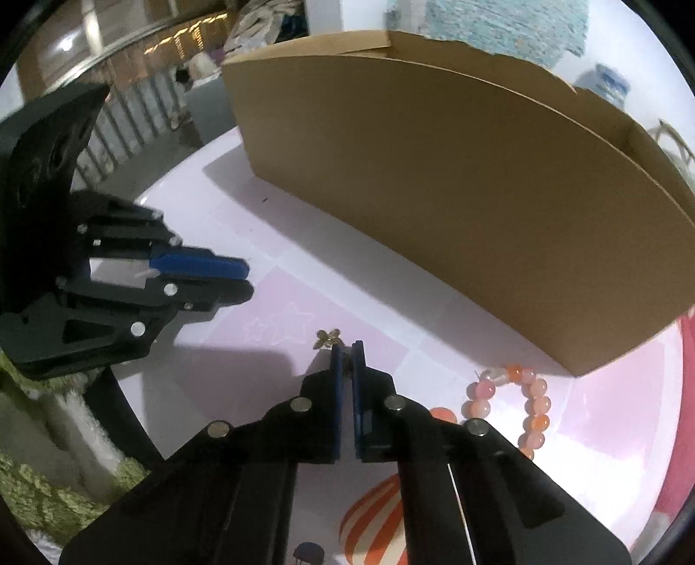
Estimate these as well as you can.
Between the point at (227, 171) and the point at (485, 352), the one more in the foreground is the point at (485, 352).
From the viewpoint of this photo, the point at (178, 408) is 12.0 cm away.
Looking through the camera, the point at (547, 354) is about 12.2 cm away.
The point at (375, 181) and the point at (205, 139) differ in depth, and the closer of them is the point at (375, 181).
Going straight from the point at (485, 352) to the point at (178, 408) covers 17.6 cm.
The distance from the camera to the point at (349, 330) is 14.2 cm.
